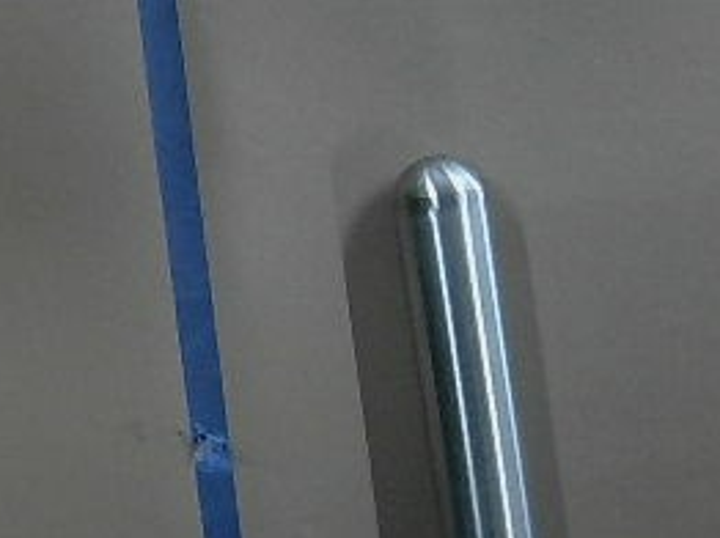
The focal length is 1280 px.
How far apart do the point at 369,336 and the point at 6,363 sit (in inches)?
3.69

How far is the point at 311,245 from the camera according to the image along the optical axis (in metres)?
0.33

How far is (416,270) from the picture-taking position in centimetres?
32.6

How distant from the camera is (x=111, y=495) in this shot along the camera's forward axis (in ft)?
1.08

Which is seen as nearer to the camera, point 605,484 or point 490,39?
point 490,39

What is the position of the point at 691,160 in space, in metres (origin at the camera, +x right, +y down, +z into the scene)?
(0.085, -0.029, 0.346)

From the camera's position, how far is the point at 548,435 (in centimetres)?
35.0

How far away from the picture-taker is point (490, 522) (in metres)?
0.33

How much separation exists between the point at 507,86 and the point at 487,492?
0.338 ft

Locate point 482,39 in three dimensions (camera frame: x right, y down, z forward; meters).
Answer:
(0.031, -0.059, 0.331)

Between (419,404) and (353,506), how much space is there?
0.03 meters

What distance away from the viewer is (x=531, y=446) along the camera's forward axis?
0.35 meters

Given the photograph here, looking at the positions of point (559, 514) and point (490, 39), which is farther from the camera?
point (559, 514)

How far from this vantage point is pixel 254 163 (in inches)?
12.78

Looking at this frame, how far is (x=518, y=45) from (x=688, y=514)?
0.13 m

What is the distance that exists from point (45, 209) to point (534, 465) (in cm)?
14.5

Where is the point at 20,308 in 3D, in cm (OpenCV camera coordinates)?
(-8.6, 1.0, 31.9)

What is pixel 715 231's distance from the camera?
1.151 feet

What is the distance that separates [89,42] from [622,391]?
0.17 m

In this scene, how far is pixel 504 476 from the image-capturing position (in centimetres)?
33.3
